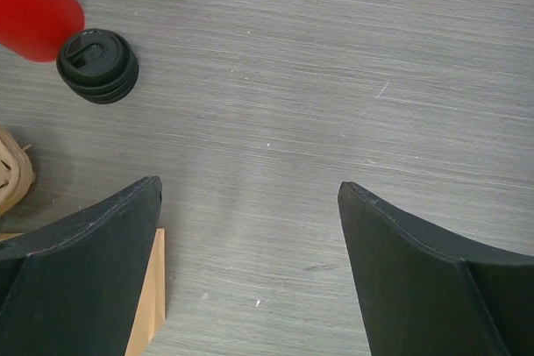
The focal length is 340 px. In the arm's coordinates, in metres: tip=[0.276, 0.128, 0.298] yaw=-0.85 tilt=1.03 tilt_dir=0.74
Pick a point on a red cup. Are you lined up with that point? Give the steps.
Red cup: pixel (24, 9)
Where the gripper would land if it went straight down: (257, 199)
Gap right in the image ≈ -0.246 m
Gap up in the image ≈ 0.195 m
Image right, in the arm's axes = (cos(yaw), sin(yaw)) = (cos(-0.85), sin(-0.85)) = (0.660, -0.751)
Image up, in the arm's axes = (-sin(yaw), cos(yaw)) = (0.751, 0.660)
Move = gap right × image right + gap up × image up = -0.246 × (0.660, -0.751) + 0.195 × (0.751, 0.660) = (-0.016, 0.313) m
Target = tip + move = (0.276, 0.128) + (-0.016, 0.313) = (0.260, 0.441) m
Length of the move = √((-0.016)² + 0.313²) = 0.313 m
Lined up (within 0.02 m)? 0.313 ≥ 0.02, so no
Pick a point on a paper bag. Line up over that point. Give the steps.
Paper bag: pixel (151, 310)
Where the gripper would land if it went straight down: (257, 199)
Gap right in the image ≈ -0.111 m
Gap up in the image ≈ -0.118 m
Image right, in the arm's axes = (cos(yaw), sin(yaw)) = (cos(-0.85), sin(-0.85)) = (0.660, -0.751)
Image up, in the arm's axes = (-sin(yaw), cos(yaw)) = (0.751, 0.660)
Move = gap right × image right + gap up × image up = -0.111 × (0.660, -0.751) + (-0.118) × (0.751, 0.660) = (-0.162, 0.005) m
Target = tip + move = (0.276, 0.128) + (-0.162, 0.005) = (0.114, 0.133) m
Length of the move = √((-0.162)² + 0.005²) = 0.162 m
Lined up before moving (within 0.02 m)? 0.162 ≥ 0.02, so no
